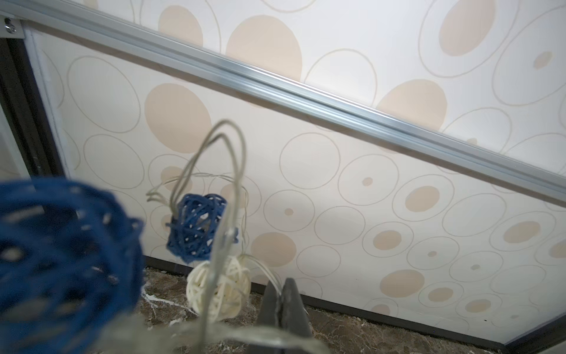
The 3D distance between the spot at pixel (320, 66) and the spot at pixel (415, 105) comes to 14.8 cm.
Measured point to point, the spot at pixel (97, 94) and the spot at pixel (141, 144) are 8.6 cm apart.
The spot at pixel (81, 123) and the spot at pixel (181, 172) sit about 16.7 cm from each other.
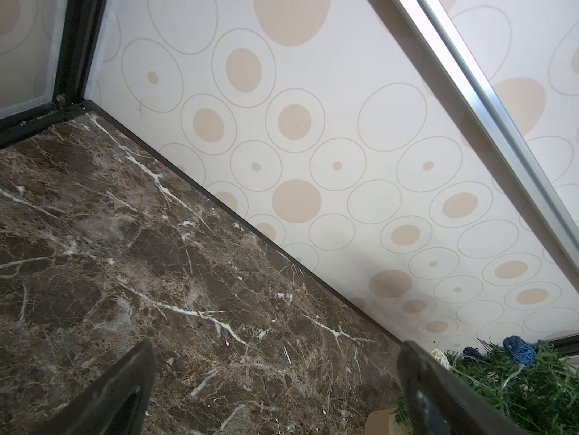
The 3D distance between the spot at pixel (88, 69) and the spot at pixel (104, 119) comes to 7.7 cm.
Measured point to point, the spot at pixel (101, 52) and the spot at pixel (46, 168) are 21.0 cm apart.
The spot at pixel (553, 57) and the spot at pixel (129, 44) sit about 60.7 cm from each other.
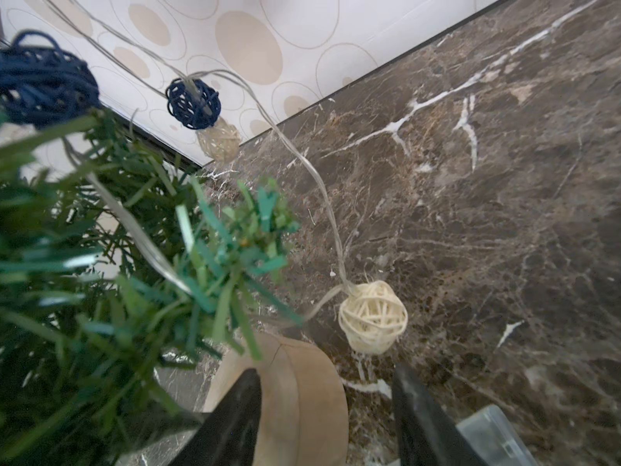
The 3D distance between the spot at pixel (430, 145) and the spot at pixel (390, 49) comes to 19.0 cm.
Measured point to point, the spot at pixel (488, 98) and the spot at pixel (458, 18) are 14.9 cm apart.
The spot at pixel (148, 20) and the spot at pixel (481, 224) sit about 52.2 cm from each other.
